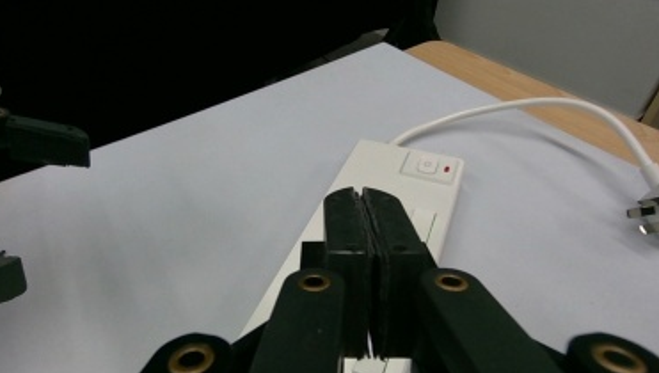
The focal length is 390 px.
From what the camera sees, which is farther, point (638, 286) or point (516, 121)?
point (516, 121)

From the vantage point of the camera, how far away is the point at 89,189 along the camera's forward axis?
0.330 metres

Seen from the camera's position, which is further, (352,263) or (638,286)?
(638,286)

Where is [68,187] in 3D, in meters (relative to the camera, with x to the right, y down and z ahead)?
(-0.229, 0.001, 0.333)

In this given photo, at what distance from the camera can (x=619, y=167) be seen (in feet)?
1.008

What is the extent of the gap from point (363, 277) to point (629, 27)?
1427 millimetres

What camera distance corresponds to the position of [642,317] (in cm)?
21.8

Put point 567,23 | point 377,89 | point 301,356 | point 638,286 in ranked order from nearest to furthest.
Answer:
point 301,356 → point 638,286 → point 377,89 → point 567,23

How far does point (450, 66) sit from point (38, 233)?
462 mm

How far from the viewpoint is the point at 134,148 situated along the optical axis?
0.369m

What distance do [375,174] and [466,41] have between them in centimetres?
145.4

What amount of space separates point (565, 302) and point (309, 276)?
0.218m

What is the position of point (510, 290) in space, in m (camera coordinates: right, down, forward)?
(0.111, 0.064, 0.236)

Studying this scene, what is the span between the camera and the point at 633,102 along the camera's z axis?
1.203 m

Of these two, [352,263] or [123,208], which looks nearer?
[352,263]

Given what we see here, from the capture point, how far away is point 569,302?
0.746 feet

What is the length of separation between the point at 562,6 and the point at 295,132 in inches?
49.43

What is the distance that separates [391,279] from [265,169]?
0.890ft

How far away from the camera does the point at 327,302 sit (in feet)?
0.211

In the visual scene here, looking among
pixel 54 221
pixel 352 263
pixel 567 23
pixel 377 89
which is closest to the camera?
pixel 352 263

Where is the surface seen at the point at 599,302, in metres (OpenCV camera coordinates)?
(0.159, 0.069, 0.226)

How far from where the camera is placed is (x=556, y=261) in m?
0.249

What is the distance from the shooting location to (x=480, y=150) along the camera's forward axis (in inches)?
13.19
